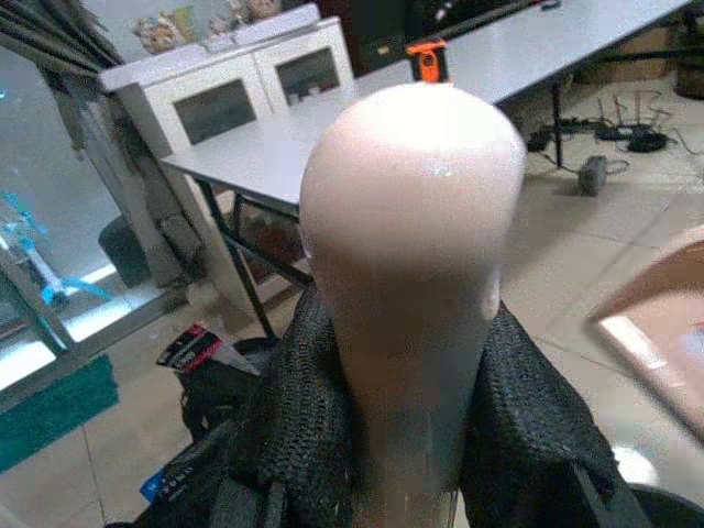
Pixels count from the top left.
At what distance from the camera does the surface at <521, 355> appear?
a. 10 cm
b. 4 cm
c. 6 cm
c. 6 cm
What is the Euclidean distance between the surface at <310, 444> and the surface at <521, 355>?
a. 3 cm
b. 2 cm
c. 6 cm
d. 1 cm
a. 3 cm
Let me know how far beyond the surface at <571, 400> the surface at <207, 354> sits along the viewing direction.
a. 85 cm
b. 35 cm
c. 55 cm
a. 85 cm
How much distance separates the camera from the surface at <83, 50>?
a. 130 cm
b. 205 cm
a. 130 cm
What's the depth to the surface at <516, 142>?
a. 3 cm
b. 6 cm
b. 6 cm
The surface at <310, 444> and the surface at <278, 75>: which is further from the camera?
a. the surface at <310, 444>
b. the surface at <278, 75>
b. the surface at <278, 75>
